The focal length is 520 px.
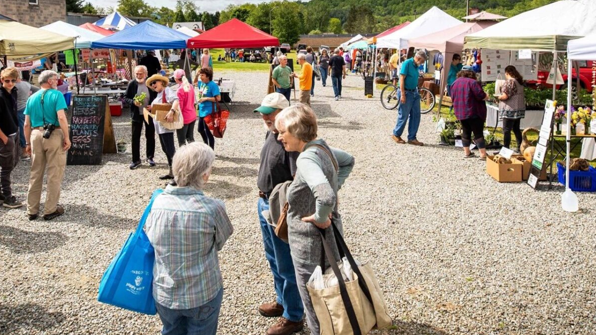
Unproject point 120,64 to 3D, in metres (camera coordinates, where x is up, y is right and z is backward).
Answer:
(4.98, -8.58, -24.06)

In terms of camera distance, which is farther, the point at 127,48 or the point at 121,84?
the point at 121,84

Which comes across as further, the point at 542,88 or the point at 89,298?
the point at 542,88

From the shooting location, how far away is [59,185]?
6117 mm

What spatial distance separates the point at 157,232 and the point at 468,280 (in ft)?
10.8

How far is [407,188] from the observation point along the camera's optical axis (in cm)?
779

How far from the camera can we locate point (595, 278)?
5.01 metres

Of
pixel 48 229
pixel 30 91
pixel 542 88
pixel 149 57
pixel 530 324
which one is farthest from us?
pixel 149 57

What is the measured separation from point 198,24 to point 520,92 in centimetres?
4124

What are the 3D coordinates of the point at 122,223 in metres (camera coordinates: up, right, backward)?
(-0.67, -2.12, -6.15)

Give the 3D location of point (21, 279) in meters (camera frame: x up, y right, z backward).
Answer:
(-1.03, -2.54, -4.66)

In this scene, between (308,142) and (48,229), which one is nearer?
(308,142)

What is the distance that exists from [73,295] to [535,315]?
12.5ft

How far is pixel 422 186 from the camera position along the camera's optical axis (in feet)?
26.0

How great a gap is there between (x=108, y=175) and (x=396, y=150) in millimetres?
5463

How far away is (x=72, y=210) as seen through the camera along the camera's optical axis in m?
6.49

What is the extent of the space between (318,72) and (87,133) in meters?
16.2

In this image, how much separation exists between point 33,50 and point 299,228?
9503 millimetres

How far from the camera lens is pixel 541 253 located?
555 cm

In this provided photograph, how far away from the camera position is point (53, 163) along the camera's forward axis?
235 inches

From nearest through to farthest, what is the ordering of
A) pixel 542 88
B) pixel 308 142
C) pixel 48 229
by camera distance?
pixel 308 142 < pixel 48 229 < pixel 542 88

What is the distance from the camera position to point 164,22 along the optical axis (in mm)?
66968

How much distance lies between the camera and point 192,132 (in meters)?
9.77
